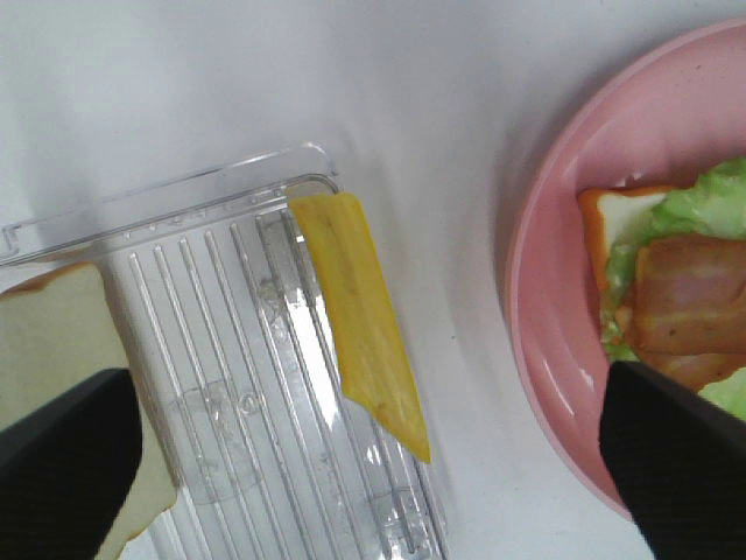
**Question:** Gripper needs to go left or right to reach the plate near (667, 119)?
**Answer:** right

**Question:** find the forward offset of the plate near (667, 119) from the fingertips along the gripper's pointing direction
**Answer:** 13.7 cm

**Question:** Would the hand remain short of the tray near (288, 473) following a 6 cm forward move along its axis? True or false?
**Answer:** true

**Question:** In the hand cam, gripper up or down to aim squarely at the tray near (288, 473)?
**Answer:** down

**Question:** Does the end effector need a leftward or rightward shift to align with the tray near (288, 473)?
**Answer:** left

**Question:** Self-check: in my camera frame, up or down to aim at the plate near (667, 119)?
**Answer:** up

